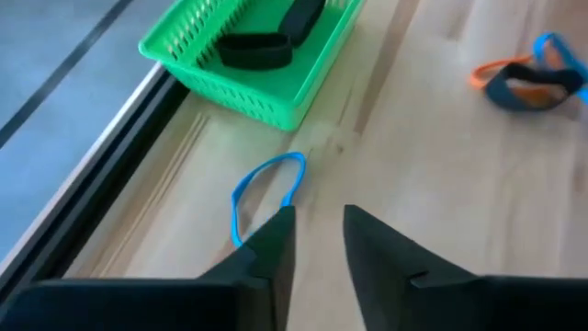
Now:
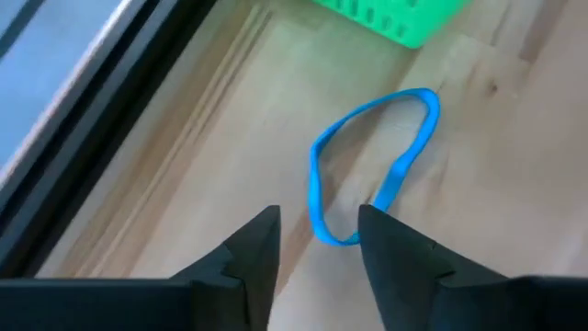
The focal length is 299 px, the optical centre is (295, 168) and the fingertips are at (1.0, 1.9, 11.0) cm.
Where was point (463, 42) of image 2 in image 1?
[320, 125]
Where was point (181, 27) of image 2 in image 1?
[154, 126]
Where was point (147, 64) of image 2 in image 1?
[133, 149]
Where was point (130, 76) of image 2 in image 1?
[122, 157]
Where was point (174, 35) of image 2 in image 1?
[150, 131]
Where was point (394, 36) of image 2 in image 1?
[277, 125]
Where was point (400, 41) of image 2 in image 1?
[281, 128]
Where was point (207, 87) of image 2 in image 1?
[169, 163]
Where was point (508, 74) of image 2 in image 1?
[348, 141]
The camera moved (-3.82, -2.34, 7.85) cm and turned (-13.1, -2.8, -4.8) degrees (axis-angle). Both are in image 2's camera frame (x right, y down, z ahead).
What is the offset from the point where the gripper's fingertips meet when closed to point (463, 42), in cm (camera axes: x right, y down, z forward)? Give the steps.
In image 1: (320, 125)
Lens distortion: small
Corrected for the turn = (320, 125) rotated by (13.1, 2.8, 4.8) degrees = (344, 54)
Disparity in x = 344 − 463 = -119 px
Pixels from centre = 344 − 295 = 49 px
Depth = (focal length × move right − pixels from centre × move ahead) / disparity = (299 × (-3.82) − 49 × 7.85) / (-119) = (-1142.18 − 384.65) / (-119) = -1526.83 / (-119) = 12.8 cm
Right of the camera = (x − centre x) × depth / focal length = (463 − 295) × 12.8 / 299 = 7.2 cm
Down from the camera = (y − centre y) × depth / focal length = (42 − 168) × 12.8 / 299 = -5.4 cm
Offset = (right, down, depth) − fingertips = (7.2, -5.4, 12.8) − (1.0, 1.9, 11.0) = (6.2, -7.3, 1.8) cm
Would the fingertips close on that exact spot? no
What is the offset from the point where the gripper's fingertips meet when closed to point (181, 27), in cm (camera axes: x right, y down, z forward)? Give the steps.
In image 1: (154, 126)
Lens distortion: small, but there's too little parallax to triangulate reliably
Estimated depth ≈ 13.2 cm
Right of the camera = (x − centre x) × depth / focal length = (181 − 295) × 13.2 / 299 = -5.0 cm
Down from the camera = (y − centre y) × depth / focal length = (27 − 168) × 13.2 / 299 = -6.2 cm
Offset = (right, down, depth) − fingertips = (-5.0, -6.2, 13.2) − (1.0, 1.9, 11.0) = (-6.0, -8.1, 2.2) cm
Would the fingertips close on that exact spot? no
